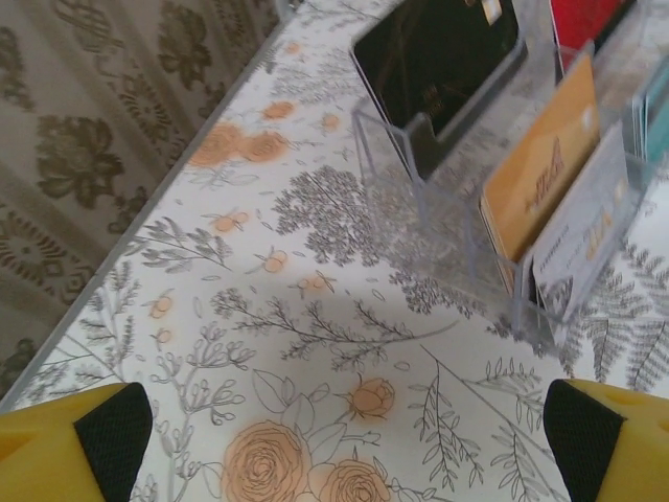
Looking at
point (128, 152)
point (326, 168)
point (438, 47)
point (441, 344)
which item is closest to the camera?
point (438, 47)

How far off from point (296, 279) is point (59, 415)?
15.6 cm

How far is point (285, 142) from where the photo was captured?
28.8 centimetres

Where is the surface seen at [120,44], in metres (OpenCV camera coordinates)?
(-0.158, -0.150, 0.292)

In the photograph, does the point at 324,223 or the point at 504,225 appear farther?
the point at 324,223

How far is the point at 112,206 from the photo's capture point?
0.32 meters

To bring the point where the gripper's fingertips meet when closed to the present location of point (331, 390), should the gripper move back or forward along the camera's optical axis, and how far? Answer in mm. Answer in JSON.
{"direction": "forward", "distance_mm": 97}

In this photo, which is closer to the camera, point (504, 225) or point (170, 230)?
point (504, 225)

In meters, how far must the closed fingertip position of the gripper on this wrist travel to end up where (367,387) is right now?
0.10

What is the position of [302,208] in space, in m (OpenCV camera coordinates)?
(-0.022, -0.027, 0.253)

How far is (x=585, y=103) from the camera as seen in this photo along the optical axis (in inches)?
6.65

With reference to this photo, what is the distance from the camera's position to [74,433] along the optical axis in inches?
2.74

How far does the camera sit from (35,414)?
0.07m

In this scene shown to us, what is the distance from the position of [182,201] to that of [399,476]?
21.1 cm

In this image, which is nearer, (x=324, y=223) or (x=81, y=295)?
(x=324, y=223)

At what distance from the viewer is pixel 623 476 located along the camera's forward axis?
0.07 meters

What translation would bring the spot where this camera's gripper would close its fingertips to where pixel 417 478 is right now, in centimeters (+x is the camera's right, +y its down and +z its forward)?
(3.1, 5.9, 7.2)

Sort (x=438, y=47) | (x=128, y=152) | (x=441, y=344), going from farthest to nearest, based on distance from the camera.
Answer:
(x=128, y=152), (x=441, y=344), (x=438, y=47)

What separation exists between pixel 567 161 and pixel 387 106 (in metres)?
0.09

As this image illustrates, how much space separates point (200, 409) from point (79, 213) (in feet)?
0.61

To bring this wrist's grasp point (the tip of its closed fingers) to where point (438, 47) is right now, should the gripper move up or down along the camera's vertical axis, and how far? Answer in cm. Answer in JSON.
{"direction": "up", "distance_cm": 10.8}

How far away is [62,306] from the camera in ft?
0.97

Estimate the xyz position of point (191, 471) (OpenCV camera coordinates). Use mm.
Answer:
(-66, 99, 182)

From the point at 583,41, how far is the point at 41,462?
243mm

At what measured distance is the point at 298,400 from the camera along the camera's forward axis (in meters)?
0.19

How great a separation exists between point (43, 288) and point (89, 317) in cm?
7.5

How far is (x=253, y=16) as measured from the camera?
42.2cm
